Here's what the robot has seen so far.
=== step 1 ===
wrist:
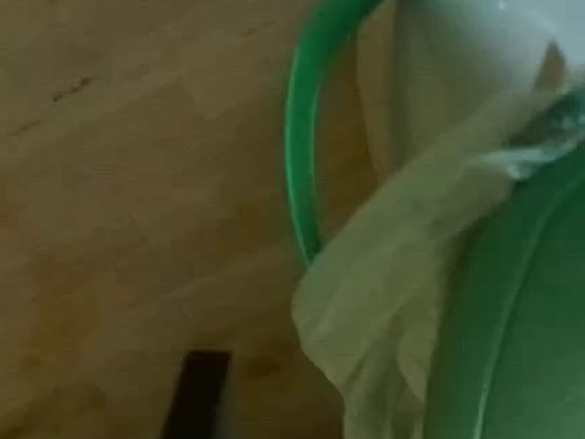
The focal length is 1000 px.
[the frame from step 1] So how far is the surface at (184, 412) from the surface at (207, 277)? About 33.8 cm.
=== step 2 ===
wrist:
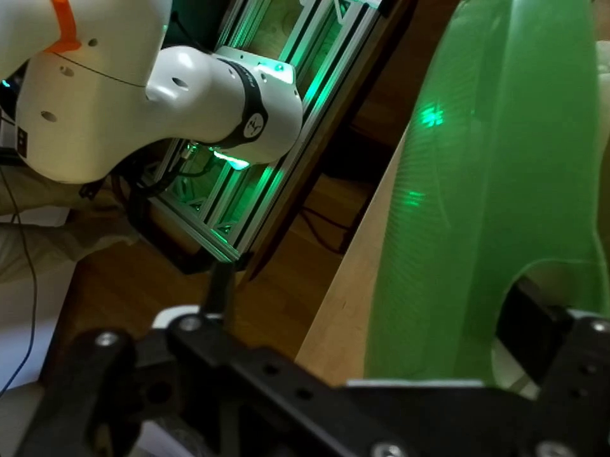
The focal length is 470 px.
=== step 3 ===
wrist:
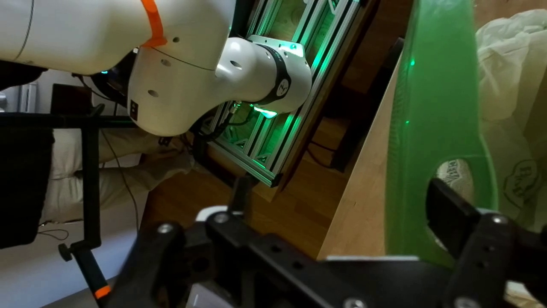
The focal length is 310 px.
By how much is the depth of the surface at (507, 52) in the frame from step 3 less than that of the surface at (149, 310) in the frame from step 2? 166.8 cm.
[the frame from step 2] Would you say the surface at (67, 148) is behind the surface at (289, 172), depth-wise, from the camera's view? No.
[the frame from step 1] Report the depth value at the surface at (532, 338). About 20.7 cm.
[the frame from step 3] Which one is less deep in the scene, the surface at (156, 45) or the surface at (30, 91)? The surface at (156, 45).
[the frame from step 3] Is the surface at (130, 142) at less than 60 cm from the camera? No.
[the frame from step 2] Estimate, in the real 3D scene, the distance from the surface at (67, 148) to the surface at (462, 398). About 46.4 cm.
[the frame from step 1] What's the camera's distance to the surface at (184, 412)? About 13.4 cm.
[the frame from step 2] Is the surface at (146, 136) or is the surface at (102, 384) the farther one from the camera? The surface at (146, 136).
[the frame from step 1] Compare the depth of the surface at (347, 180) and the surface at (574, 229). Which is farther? The surface at (347, 180).
